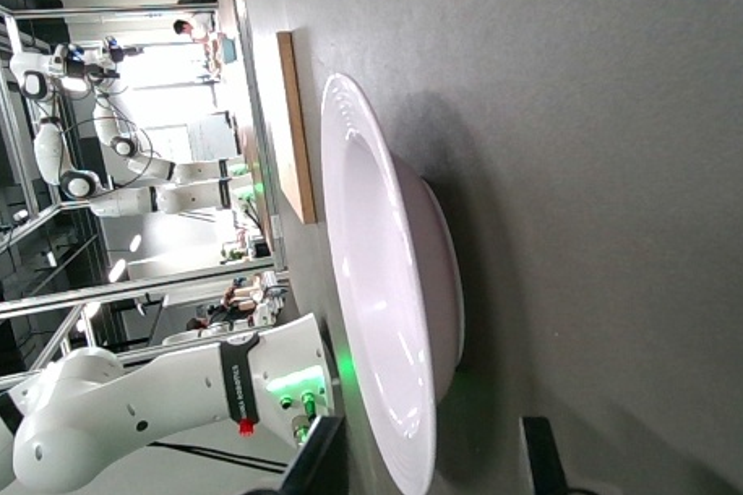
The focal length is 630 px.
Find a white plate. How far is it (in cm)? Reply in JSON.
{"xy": [391, 320], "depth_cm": 38.6}
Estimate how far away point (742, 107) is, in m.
0.12
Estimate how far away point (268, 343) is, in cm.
90.3
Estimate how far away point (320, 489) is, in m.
0.14
